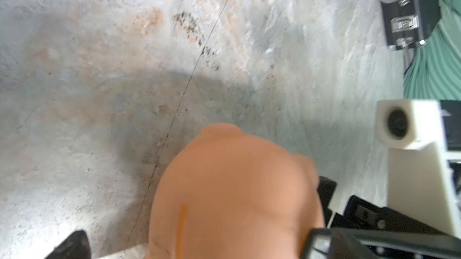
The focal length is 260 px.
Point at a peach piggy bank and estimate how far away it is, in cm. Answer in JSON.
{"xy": [235, 211], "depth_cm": 12.3}
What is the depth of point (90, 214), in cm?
15.7
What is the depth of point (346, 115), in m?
0.402
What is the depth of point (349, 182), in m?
0.403
